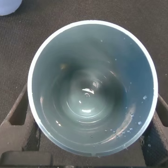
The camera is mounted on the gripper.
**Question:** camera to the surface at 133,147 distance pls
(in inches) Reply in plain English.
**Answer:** The surface at 133,147 has a depth from the camera of 8 inches.

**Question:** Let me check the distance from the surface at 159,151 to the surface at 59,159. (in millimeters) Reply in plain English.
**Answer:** The direct distance between the surface at 159,151 and the surface at 59,159 works out to 126 millimeters.

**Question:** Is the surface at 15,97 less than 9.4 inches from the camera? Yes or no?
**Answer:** Yes.

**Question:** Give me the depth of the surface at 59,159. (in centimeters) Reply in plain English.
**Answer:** From where the picture was taken, the surface at 59,159 is about 18 centimeters away.

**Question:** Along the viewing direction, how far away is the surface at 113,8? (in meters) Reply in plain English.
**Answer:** The surface at 113,8 sits 0.20 meters from the camera.

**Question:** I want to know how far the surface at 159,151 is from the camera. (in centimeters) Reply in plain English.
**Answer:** The surface at 159,151 is at a depth of 8 centimeters.

